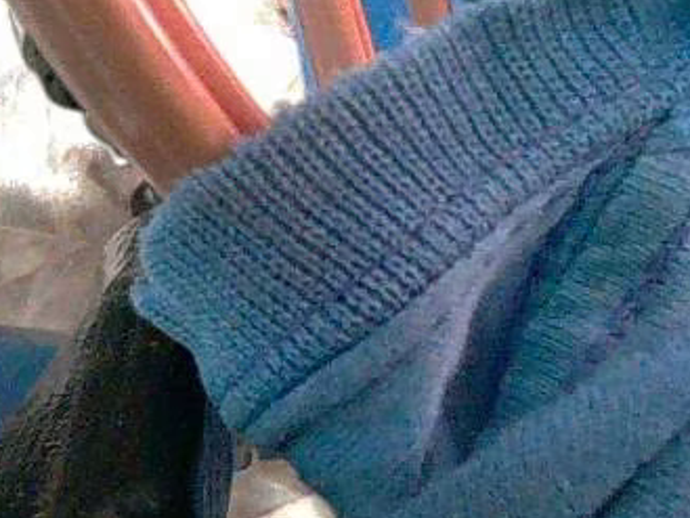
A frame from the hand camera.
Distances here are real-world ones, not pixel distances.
The point at (489, 391) and the point at (353, 363) sit about 1.2 cm from each other.
From the lens, the point at (481, 403) is about 6.4 cm away.
From the point at (523, 347) to the point at (481, 403) it is 0.5 cm.
Between the point at (105, 300) and the point at (535, 330), the distance is 3.6 cm.
The picture puts the point at (523, 347) at a depth of 6.3 cm.
The camera sees the point at (353, 363) at a depth of 6.0 cm.
Along the camera's viewing axis, the point at (489, 391) is 6.4 cm out.
Looking through the camera, the point at (430, 82) is about 5.9 cm away.
